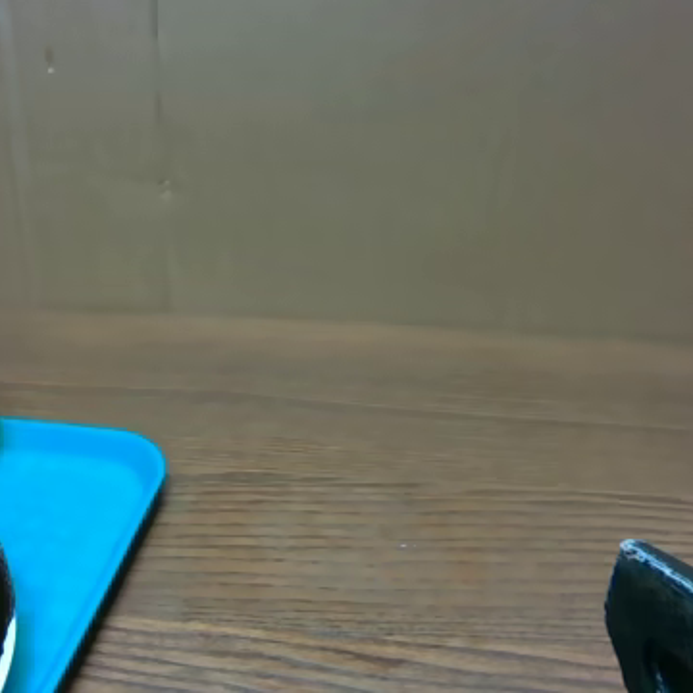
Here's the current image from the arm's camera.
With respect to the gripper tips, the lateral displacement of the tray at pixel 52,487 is 155 mm to the left.
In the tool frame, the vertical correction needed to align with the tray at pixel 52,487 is 165 mm down.
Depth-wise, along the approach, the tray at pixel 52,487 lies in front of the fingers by 235 mm.
